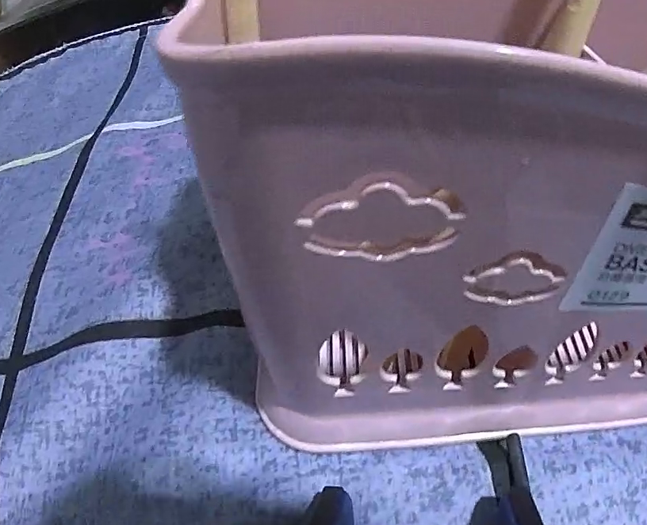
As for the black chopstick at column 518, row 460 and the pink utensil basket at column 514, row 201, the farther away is the black chopstick.
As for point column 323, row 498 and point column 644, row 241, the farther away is point column 323, row 498.
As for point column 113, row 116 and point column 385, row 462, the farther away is point column 113, row 116.
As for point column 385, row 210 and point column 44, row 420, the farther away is point column 44, row 420.
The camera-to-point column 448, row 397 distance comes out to 4.7 inches.
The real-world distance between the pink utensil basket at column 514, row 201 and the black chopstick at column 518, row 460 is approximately 3.3 inches.
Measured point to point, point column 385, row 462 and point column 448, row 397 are 1.0 inches apart.
